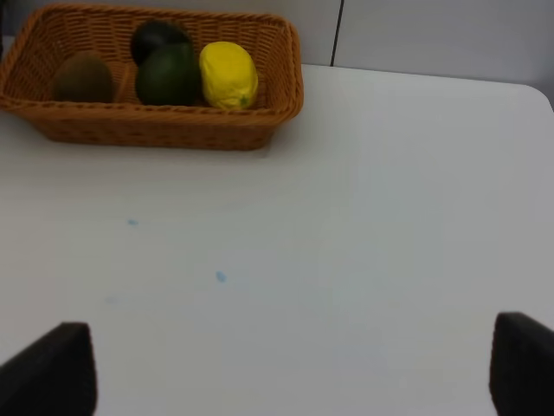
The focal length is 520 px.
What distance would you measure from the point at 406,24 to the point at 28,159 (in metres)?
0.461

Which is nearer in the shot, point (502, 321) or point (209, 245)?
point (502, 321)

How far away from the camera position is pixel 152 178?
20.81 inches

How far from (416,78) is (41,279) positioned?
51.0 centimetres

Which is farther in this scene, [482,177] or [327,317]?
[482,177]

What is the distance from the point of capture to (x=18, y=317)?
41.2 cm

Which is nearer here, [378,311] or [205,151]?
[378,311]

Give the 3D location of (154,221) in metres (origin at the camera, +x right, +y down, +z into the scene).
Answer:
(-0.113, 0.009, 0.490)

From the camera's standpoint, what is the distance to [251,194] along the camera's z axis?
523mm

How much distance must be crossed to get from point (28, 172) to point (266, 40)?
31.2 cm

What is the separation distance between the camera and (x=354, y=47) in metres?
0.672

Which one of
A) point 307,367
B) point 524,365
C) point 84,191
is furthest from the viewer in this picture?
point 84,191

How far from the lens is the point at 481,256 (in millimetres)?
488

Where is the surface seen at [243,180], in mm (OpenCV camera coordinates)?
(-33, -32, 536)

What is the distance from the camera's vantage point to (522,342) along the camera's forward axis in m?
0.104

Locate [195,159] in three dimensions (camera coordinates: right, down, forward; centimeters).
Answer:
(-8.5, -5.5, 55.2)

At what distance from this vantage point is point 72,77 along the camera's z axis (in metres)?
0.525

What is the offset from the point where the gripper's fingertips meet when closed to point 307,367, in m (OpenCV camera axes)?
(0.020, 0.088, 0.280)

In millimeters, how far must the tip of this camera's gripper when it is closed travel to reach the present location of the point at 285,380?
289

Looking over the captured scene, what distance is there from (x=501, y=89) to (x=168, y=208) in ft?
1.515

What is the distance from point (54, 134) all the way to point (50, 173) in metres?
0.041

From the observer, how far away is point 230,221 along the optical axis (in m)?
0.497

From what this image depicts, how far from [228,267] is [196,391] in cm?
11.4

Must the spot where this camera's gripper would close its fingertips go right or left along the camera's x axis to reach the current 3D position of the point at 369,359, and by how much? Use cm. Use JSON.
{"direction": "right", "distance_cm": 6.8}

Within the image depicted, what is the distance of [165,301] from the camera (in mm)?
431

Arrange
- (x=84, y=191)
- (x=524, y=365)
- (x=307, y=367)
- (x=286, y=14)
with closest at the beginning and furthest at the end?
(x=524, y=365) < (x=307, y=367) < (x=84, y=191) < (x=286, y=14)

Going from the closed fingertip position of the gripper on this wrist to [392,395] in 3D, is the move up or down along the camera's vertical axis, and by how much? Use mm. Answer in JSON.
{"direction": "down", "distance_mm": 105}
